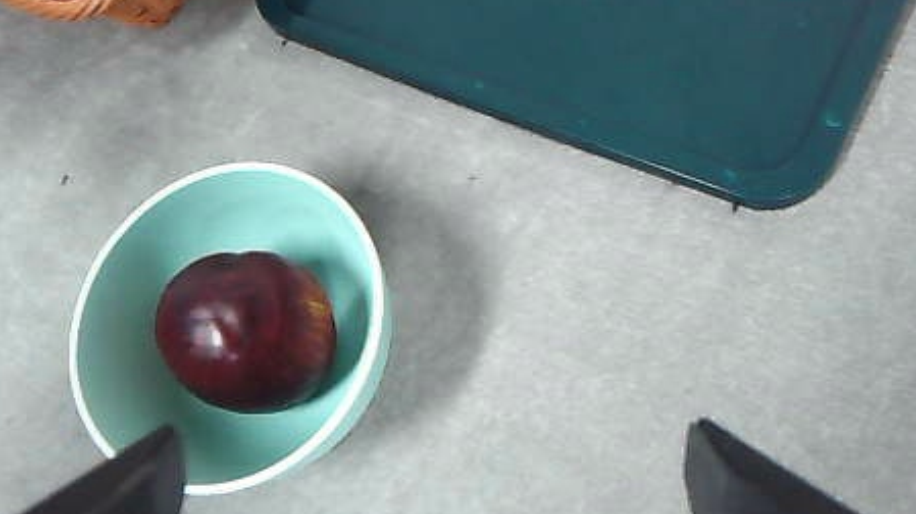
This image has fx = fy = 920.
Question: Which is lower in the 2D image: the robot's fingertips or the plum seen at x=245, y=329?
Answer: the robot's fingertips

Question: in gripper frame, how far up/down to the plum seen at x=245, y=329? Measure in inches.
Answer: down by 2.9

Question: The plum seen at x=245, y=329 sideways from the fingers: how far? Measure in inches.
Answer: left by 2.6

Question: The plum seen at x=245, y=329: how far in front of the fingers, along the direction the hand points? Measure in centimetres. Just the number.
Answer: 17.9

